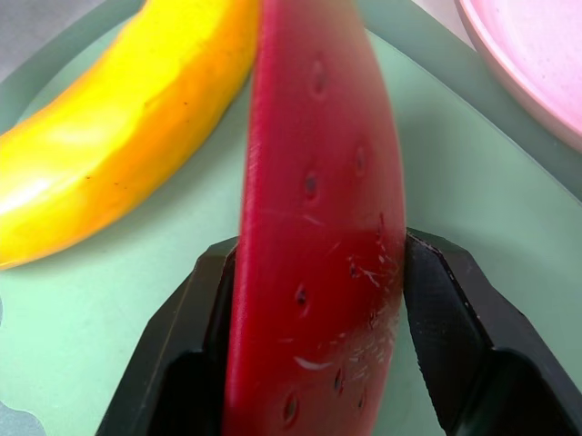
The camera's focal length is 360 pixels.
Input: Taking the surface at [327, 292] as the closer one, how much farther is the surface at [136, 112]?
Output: 3.2 cm
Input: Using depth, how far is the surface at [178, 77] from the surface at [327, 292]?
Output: 7.2 cm
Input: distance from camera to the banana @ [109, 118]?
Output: 9.5 cm
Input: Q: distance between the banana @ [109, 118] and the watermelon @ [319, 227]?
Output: 6.8 cm
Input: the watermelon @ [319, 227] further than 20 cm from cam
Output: No
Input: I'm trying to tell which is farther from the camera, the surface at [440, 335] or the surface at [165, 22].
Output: The surface at [165, 22]
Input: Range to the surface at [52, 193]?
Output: 9.5 cm
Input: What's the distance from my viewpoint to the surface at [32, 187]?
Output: 9.4 cm
